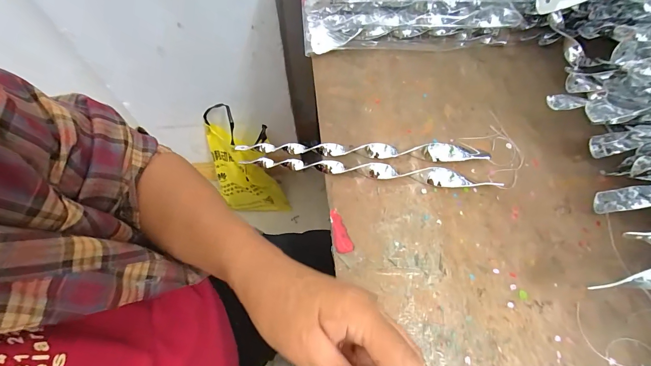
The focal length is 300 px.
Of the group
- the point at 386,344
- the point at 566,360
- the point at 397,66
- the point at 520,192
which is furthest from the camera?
the point at 397,66

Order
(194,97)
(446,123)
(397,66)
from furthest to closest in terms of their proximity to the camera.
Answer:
1. (194,97)
2. (397,66)
3. (446,123)

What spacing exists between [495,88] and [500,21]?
3.66 inches

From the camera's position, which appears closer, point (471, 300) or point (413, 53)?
point (471, 300)

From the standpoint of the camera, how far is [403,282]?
0.957 ft

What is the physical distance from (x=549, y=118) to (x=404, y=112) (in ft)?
0.601

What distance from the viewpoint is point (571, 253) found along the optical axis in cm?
30.4

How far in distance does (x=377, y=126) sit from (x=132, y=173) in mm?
272

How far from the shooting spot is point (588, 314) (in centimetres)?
27.8

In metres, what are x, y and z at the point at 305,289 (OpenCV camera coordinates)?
(-0.012, 0.064, 0.182)

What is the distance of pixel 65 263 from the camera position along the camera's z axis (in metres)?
0.189

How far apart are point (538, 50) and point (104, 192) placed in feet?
1.899

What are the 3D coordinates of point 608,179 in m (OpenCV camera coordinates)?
(0.324, -0.004, 0.345)

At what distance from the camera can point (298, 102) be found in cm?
112.3

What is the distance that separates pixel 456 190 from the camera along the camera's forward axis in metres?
0.338

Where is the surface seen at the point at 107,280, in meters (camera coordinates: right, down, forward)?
(-0.152, 0.068, 0.211)

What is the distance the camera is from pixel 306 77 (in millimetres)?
1011

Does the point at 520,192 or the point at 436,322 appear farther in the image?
the point at 520,192

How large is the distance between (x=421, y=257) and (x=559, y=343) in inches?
5.30

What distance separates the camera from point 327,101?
1.352ft

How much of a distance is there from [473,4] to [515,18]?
0.217ft

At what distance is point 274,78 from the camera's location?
2.589 ft

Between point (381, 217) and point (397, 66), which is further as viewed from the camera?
point (397, 66)
